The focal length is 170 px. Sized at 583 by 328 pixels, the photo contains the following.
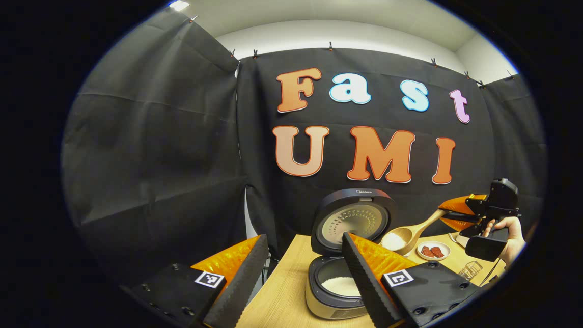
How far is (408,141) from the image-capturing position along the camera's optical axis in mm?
693

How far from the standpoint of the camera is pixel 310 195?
88.4 centimetres

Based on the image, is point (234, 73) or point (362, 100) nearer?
point (362, 100)

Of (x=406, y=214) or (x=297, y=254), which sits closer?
(x=297, y=254)

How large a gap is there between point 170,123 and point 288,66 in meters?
0.781

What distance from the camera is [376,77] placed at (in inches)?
28.59

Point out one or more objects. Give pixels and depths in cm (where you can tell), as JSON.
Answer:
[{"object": "pale wooden spoon", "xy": [409, 236], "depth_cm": 23.9}, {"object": "open beige rice cooker", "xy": [339, 282], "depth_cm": 35.4}, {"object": "wooden tabletop", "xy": [281, 307]}]

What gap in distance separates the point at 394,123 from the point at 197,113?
988mm

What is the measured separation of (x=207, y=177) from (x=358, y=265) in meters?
0.761

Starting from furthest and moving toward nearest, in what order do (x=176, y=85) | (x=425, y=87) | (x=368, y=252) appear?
(x=425, y=87), (x=176, y=85), (x=368, y=252)

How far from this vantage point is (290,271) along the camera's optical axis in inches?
19.67

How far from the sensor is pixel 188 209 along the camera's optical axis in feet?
1.826

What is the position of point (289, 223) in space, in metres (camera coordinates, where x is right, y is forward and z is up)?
(-0.014, 0.979, -0.430)

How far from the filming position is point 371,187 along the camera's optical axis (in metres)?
0.766

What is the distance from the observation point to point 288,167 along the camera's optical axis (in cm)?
91.0

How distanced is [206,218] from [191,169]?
0.268 meters

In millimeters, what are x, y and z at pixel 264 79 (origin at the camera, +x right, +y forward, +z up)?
(-181, 910, 615)

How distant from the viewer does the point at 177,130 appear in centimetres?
53.3
